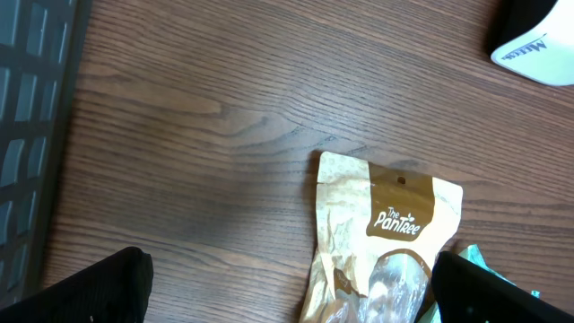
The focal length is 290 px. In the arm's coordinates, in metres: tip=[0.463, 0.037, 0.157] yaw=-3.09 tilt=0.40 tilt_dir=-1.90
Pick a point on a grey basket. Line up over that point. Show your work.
Grey basket: at (42, 23)
Going straight down, the gripper lands at: (258, 184)
Gap right in the picture ≈ -0.122 m
Gap up in the picture ≈ 0.102 m
Picture right, in the arm's axes = (cos(yaw), sin(yaw)) = (cos(-3.09), sin(-3.09)) = (-0.999, -0.052)
Picture up, in the arm's axes = (-sin(yaw), cos(yaw)) = (0.052, -0.999)
Move = gap right * picture right + gap up * picture up = -0.122 * (-0.999, -0.052) + 0.102 * (0.052, -0.999) = (0.127, -0.096) m
Target = tip + move = (0.463, 0.037) + (0.127, -0.096) = (0.590, -0.059) m
Length of the move = sqrt(0.127^2 + (-0.096)^2) = 0.159 m
Already lined up (within 0.02 m)? 0.159 >= 0.02, so no
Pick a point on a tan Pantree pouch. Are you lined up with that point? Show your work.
Tan Pantree pouch: at (389, 210)
Going straight down, the gripper lands at: (258, 184)
Gap right in the picture ≈ 0.103 m
Gap up in the picture ≈ -0.016 m
Picture right, in the arm's axes = (cos(yaw), sin(yaw)) = (cos(-3.09), sin(-3.09)) = (-0.999, -0.052)
Picture up, in the arm's axes = (-sin(yaw), cos(yaw)) = (0.052, -0.999)
Move = gap right * picture right + gap up * picture up = 0.103 * (-0.999, -0.052) + (-0.016) * (0.052, -0.999) = (-0.104, 0.011) m
Target = tip + move = (0.463, 0.037) + (-0.104, 0.011) = (0.359, 0.048) m
Length of the move = sqrt((-0.104)^2 + 0.011^2) = 0.105 m
Lined up (within 0.02 m)? 0.105 >= 0.02, so no
